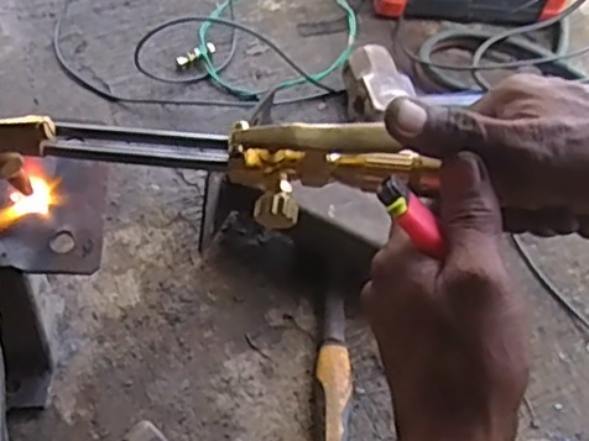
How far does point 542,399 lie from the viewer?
73.1 centimetres

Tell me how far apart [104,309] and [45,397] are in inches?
4.32

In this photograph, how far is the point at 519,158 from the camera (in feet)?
1.124

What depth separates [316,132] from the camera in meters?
0.389

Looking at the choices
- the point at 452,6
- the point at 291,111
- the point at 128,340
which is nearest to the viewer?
the point at 128,340

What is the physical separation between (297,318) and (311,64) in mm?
369

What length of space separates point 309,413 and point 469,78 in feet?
1.587

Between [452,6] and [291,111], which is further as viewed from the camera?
[452,6]

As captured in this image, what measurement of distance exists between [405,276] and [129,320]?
0.446 m

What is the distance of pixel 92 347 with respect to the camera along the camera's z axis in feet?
2.293

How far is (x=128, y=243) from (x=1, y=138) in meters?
0.370

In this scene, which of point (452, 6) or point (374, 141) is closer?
point (374, 141)

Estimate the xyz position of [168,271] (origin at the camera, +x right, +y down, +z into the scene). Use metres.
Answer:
(-0.131, 0.053, 0.764)

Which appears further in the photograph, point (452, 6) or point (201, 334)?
point (452, 6)

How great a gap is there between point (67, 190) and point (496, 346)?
0.325 metres

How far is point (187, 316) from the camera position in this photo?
0.734 meters

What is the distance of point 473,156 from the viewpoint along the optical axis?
1.145 feet

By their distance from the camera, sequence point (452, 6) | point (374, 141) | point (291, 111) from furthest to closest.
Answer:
point (452, 6)
point (291, 111)
point (374, 141)

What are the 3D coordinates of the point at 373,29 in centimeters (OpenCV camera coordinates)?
(9.7, -24.8, 102.9)

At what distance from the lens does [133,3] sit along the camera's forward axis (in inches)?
39.30

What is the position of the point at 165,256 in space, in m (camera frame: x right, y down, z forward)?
(-0.137, 0.038, 0.774)

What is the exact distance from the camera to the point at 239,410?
684 mm

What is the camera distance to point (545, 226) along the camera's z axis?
0.403 metres
